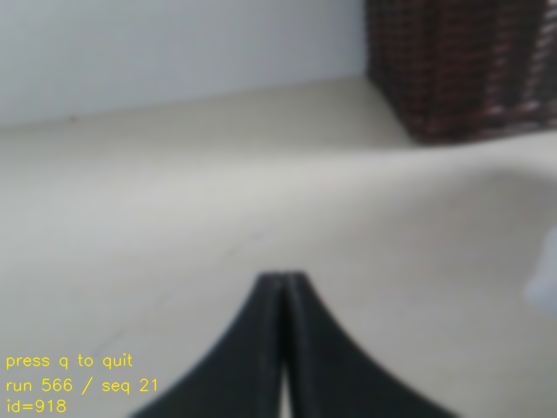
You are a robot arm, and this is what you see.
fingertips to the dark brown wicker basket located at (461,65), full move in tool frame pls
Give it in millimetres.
right: 182 mm, up: 37 mm and forward: 345 mm
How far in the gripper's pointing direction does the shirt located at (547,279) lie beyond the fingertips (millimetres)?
175 mm
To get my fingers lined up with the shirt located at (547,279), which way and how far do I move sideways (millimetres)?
right: 198 mm
